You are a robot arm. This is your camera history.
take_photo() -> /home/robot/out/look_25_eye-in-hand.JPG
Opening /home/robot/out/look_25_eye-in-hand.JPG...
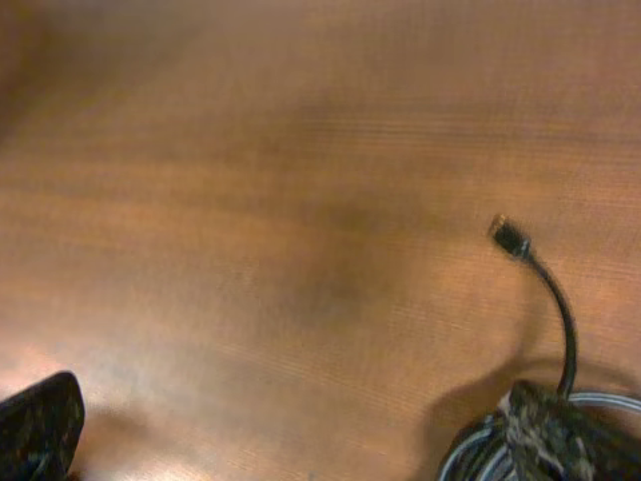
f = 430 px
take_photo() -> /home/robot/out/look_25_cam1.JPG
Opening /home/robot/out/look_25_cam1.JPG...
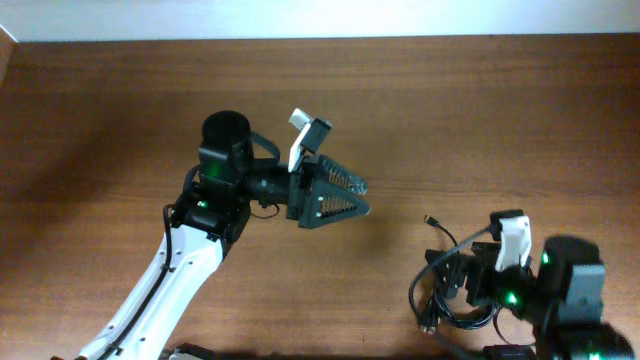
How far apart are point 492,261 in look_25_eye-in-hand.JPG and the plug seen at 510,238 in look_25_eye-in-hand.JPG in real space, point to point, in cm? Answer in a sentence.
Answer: My estimate is 1.8cm.
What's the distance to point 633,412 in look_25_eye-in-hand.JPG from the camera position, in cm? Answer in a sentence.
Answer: It's 23.1cm away.
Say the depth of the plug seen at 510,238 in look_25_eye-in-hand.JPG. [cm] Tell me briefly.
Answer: 28.1cm.
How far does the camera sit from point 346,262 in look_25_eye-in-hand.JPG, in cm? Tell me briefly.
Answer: Roughly 32.4cm from the viewpoint.
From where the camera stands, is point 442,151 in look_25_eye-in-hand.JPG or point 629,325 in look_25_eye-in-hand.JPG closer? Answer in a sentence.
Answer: Point 629,325 in look_25_eye-in-hand.JPG sits closer.
